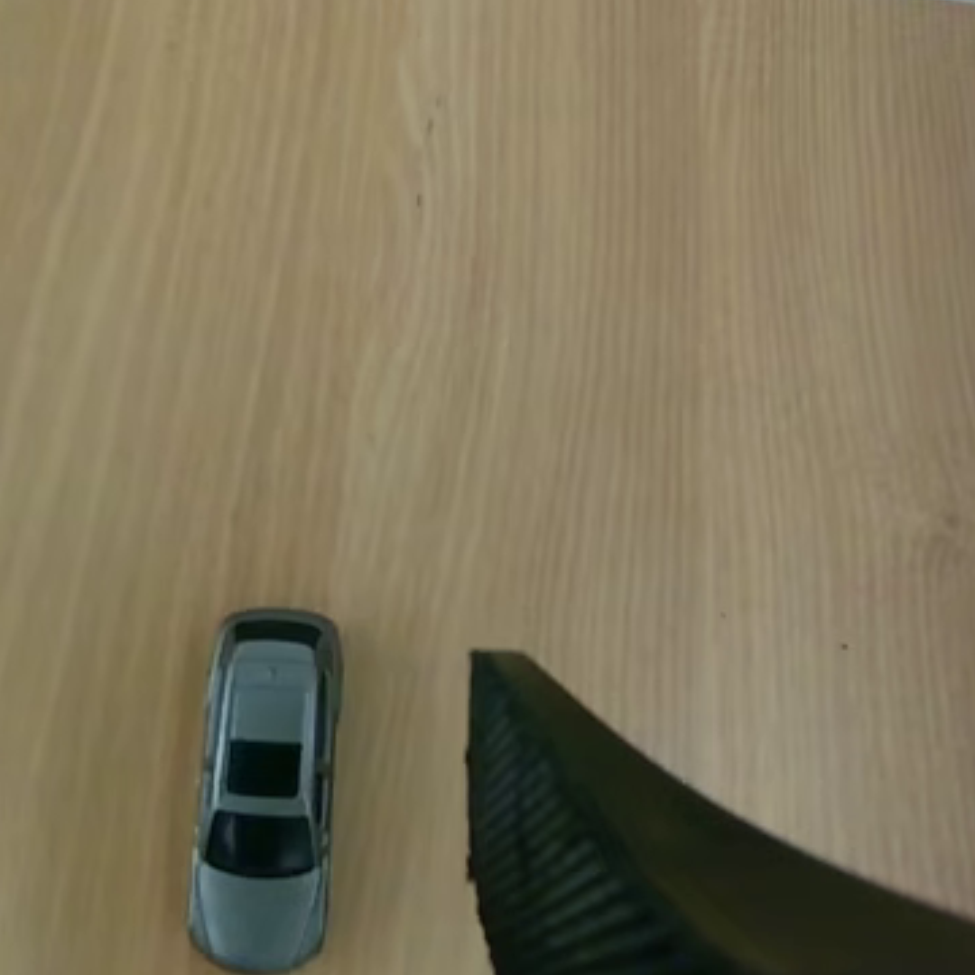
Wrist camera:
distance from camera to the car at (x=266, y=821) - 19.4 centimeters.
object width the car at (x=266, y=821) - 2.4 centimeters.
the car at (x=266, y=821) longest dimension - 6.6 centimeters.
